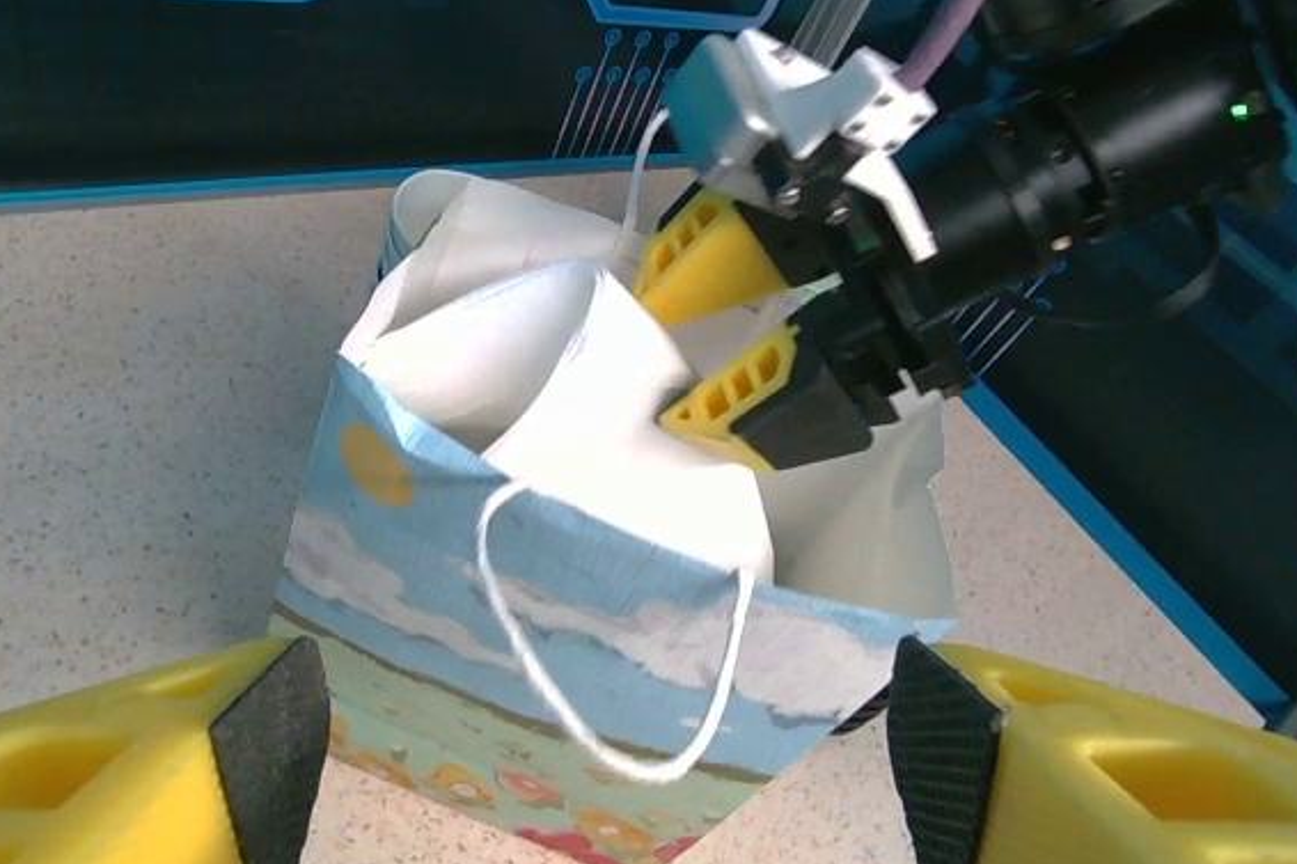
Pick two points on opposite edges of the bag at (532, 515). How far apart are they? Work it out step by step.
True size ≈ 19.8 cm
Edges: (330, 392), (852, 710)
Size in the image = √((852 - 330)² + (710 - 392)²) = 611 px
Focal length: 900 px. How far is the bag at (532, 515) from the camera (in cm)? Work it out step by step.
Depth = focal length × true size / size in the image = 900 × 19.8 / 611 = 29.2 cm
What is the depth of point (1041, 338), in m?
0.842
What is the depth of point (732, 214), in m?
0.303
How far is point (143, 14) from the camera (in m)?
0.591
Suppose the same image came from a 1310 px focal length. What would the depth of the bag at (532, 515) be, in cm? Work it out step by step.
Depth = focal length × true size / size in the image = 1310 × 19.8 / 611 = 42.5 cm
